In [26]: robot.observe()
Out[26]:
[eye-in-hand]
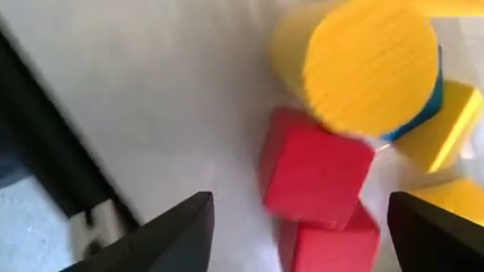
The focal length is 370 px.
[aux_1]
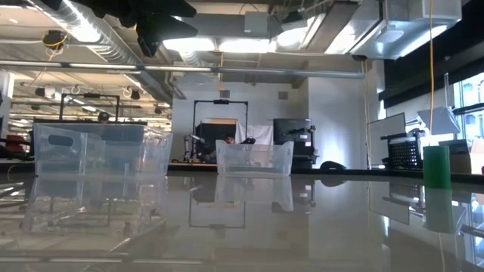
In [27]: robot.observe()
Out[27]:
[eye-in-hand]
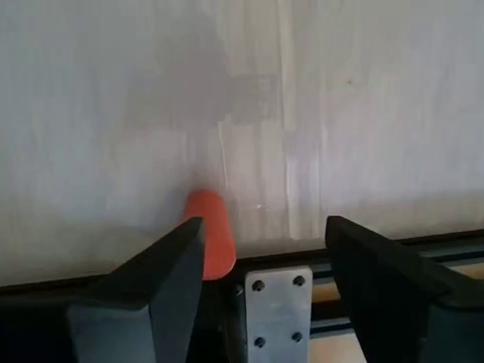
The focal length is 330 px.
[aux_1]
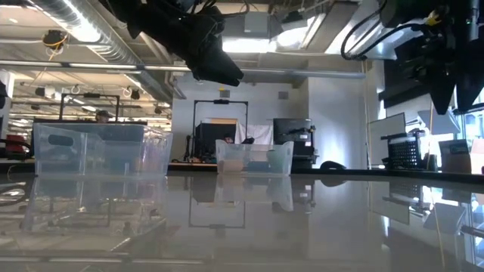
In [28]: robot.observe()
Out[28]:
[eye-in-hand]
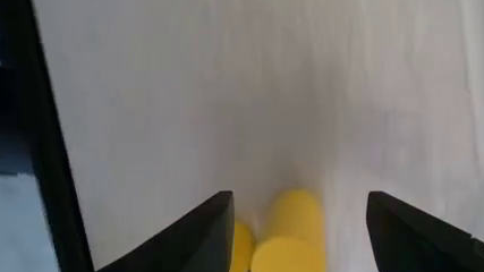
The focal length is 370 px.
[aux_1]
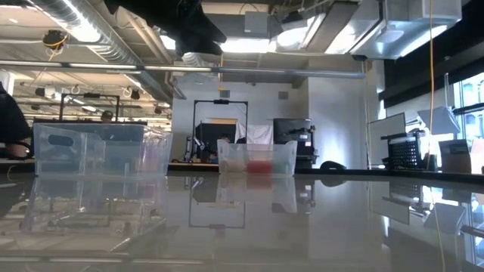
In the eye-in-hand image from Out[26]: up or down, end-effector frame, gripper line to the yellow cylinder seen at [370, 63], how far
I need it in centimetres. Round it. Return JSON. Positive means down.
{"down_cm": -4}

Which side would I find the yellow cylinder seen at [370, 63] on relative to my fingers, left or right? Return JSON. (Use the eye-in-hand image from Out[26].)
{"answer": "right"}

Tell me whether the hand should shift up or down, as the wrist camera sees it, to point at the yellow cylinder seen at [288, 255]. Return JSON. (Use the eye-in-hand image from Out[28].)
{"answer": "down"}

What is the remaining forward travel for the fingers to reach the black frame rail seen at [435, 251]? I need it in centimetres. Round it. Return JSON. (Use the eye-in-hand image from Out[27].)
{"answer_cm": 12}

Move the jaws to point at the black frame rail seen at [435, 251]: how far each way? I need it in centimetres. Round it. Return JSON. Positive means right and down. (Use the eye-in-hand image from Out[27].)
{"right_cm": 15, "down_cm": 8}

